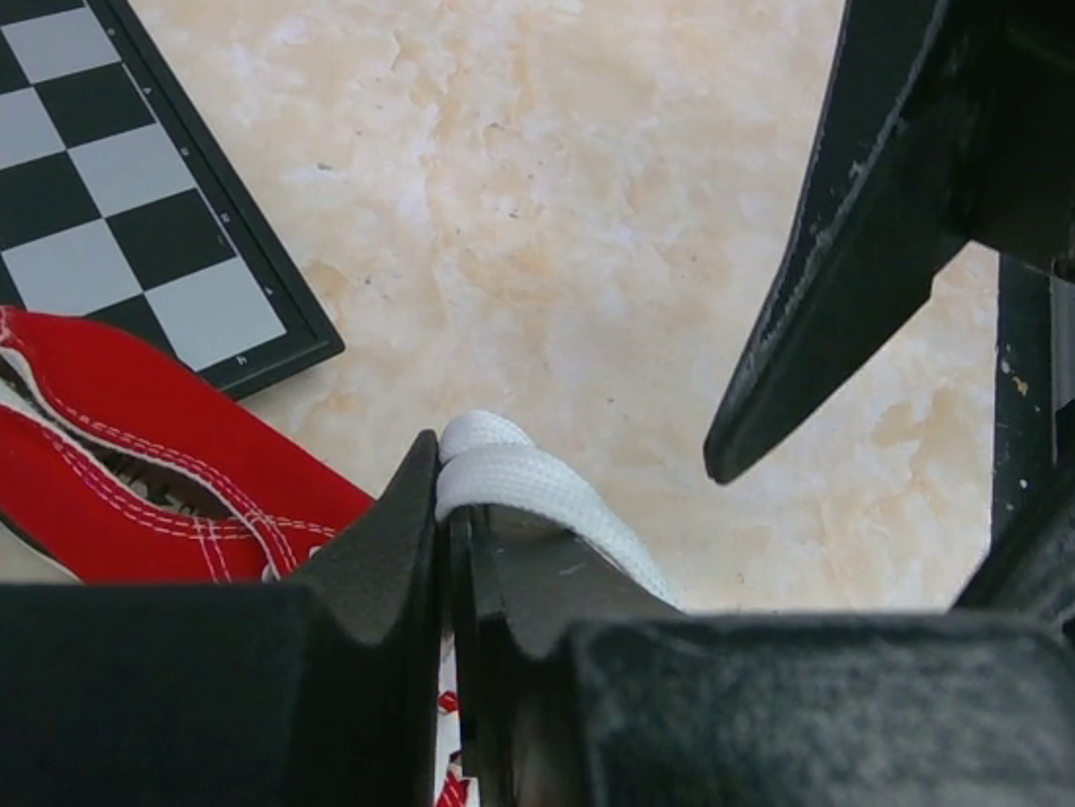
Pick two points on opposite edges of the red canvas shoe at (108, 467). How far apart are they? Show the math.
Actual size ≈ 6.1 cm
Opposite edges: (48, 555), (181, 364)
Apparent size = √((181 − 48)² + (555 − 364)²) = 233 px
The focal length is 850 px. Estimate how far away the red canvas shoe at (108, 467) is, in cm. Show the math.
Depth = focal length × actual size / apparent size = 850 × 6.1 / 233 = 22.3 cm
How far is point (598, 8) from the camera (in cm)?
44.9
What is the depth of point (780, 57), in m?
0.458
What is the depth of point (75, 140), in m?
0.318
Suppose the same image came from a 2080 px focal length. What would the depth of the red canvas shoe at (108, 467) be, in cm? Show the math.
Depth = focal length × actual size / apparent size = 2080 × 6.1 / 233 = 54.5 cm
